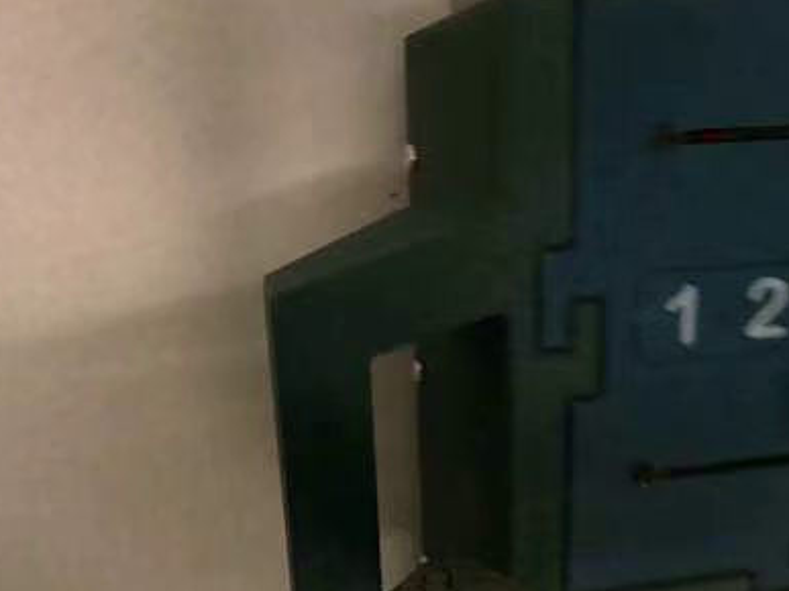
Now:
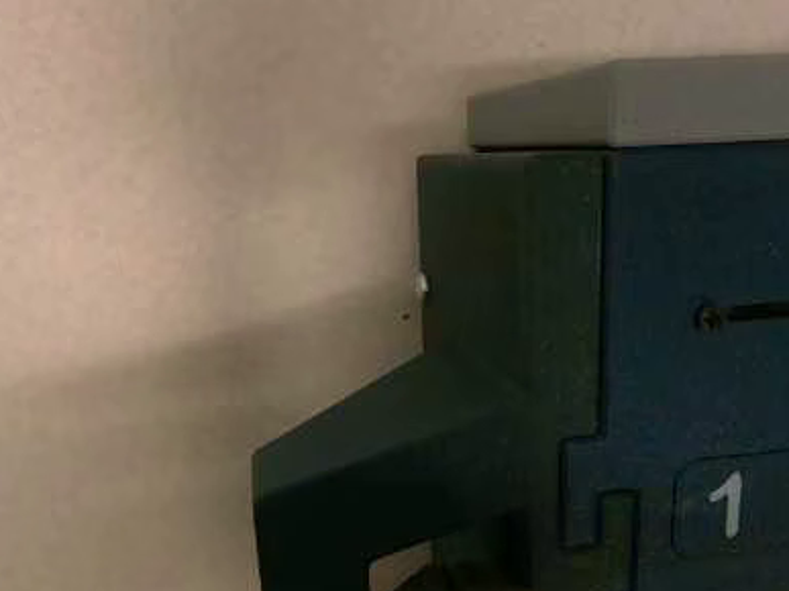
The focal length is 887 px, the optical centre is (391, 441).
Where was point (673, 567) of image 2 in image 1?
[637, 372]
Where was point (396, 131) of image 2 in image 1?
[384, 18]
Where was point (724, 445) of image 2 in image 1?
[680, 258]
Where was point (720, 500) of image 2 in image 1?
[676, 310]
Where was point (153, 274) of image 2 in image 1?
[161, 148]
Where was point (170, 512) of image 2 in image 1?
[175, 378]
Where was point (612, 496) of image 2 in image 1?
[582, 303]
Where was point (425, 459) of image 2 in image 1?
[419, 264]
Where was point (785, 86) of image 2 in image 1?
out of view
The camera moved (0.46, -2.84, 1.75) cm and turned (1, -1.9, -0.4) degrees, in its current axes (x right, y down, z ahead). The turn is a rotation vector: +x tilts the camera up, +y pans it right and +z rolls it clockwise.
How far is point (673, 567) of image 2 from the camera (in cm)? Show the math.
Same point in image 1: (637, 372)
Lens distortion: small
With the camera's turn undone = (637, 372) rotated by (-1, 1.9, 0.4) degrees = (669, 389)
Disparity in y = 389 - 567 = -178 px
Pixels from centre = 389 - 441 = -52 px
Depth = (focal length * move down - pixels from centre * move ahead) / disparity = (887 * (-2.84) - (-52) * 1.75) / (-178) = (-2519.08 - (-91)) / (-178) = -2428.08 / (-178) = 13.6 cm
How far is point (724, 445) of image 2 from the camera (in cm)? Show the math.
Same point in image 1: (680, 258)
Lens distortion: small
With the camera's turn undone = (680, 258) rotated by (-1, 1.9, 0.4) degrees = (713, 274)
Disparity in y = 274 - 445 = -171 px
Pixels from centre = 274 - 441 = -167 px
Depth = (focal length * move down - pixels from centre * move ahead) / disparity = (887 * (-2.84) - (-167) * 1.75) / (-171) = (-2519.08 - (-292.25)) / (-171) = -2226.83 / (-171) = 13.0 cm
